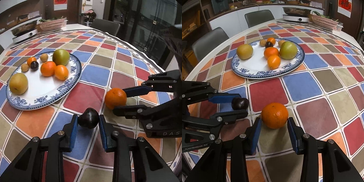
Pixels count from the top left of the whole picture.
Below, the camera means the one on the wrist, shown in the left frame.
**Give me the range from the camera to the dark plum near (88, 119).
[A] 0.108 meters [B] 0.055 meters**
A

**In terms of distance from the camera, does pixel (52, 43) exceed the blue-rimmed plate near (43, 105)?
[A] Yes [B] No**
A

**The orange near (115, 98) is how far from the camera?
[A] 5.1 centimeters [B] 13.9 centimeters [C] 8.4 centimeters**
B

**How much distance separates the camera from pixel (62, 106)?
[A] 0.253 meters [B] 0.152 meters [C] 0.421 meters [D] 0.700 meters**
B

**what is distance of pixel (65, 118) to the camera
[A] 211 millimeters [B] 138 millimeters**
B

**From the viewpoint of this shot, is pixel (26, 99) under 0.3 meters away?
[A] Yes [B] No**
A

